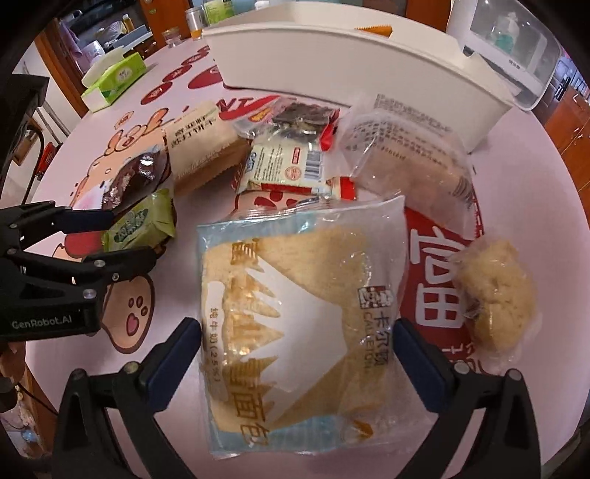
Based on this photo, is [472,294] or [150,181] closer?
[472,294]

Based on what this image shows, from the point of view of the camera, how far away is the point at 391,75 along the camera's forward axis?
125 mm

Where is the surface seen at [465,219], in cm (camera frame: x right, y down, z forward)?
(11.2, -2.3, 11.6)

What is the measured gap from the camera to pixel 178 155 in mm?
146

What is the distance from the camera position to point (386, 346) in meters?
0.09

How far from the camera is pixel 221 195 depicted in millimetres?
153

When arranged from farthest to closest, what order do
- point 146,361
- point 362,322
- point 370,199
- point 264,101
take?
point 264,101 → point 370,199 → point 362,322 → point 146,361

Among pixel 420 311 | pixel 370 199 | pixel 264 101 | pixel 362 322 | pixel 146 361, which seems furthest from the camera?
pixel 264 101

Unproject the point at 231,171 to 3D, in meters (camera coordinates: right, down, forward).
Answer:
(-0.049, -0.063, 0.159)

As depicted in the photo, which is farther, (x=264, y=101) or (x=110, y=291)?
(x=264, y=101)

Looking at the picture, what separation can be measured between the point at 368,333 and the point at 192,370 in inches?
4.11

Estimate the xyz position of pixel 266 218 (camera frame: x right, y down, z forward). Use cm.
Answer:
(-1.7, -2.0, 12.8)

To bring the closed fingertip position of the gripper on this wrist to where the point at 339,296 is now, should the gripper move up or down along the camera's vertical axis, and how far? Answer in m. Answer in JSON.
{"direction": "up", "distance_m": 0.018}

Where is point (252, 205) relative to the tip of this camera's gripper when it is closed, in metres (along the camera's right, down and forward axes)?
(-0.030, -0.069, 0.019)

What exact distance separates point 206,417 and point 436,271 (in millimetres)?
174

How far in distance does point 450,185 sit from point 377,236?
61 mm

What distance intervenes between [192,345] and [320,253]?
76mm

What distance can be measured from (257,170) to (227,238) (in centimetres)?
5.2

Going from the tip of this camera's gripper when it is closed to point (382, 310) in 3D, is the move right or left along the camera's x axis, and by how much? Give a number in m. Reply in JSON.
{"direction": "right", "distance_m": 0.038}

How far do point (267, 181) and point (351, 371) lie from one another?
11.9cm

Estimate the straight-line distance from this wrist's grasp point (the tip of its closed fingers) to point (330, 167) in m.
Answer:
0.09

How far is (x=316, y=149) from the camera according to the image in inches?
5.66

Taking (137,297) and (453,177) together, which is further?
(137,297)

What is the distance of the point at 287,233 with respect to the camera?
0.385 feet

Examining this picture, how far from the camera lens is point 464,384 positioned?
0.05 meters

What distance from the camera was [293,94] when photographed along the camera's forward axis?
0.631ft

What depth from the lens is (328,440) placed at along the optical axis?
0.07m
